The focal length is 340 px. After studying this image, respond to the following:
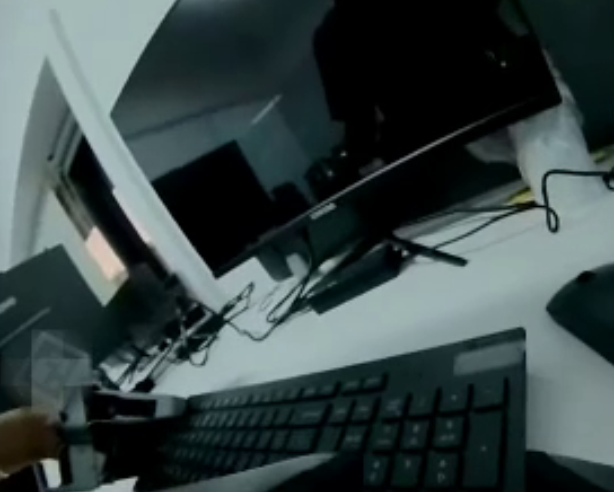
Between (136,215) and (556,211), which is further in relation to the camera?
(136,215)

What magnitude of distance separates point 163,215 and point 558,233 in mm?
1013

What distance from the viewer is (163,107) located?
0.536 m

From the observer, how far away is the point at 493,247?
307mm

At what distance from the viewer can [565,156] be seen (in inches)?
10.35

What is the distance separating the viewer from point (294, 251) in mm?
668

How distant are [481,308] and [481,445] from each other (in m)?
0.165

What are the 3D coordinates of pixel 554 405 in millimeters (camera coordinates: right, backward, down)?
(115, -123, 77)

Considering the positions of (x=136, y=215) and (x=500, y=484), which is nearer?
(x=500, y=484)

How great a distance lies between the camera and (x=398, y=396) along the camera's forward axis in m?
0.130

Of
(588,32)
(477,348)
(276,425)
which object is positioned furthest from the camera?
(588,32)

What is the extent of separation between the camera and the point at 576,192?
0.849 ft

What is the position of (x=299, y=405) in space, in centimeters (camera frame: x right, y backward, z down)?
(-0.7, -16.6, 8.0)

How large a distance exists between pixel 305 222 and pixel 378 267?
0.130 metres

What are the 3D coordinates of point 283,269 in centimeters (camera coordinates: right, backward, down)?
(-4.8, -71.2, 4.7)

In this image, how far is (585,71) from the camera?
293 millimetres

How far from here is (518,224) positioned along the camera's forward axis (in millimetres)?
313

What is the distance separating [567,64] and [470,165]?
0.590 ft

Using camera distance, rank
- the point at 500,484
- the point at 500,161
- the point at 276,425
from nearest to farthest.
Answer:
the point at 500,484
the point at 276,425
the point at 500,161

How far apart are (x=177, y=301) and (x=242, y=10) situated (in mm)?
852

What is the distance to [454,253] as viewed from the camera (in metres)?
0.352

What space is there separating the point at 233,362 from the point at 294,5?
484 millimetres
